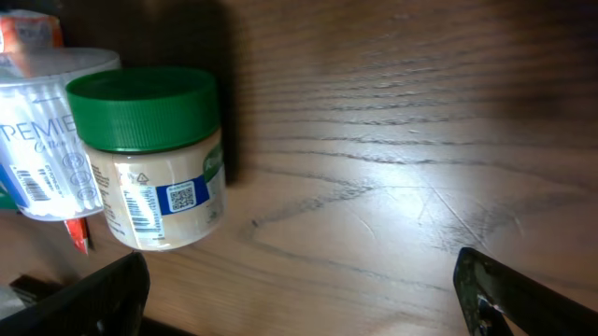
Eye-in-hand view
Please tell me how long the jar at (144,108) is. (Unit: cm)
That's around 9.4cm.
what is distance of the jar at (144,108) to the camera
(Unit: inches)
Estimated at 4.8in.
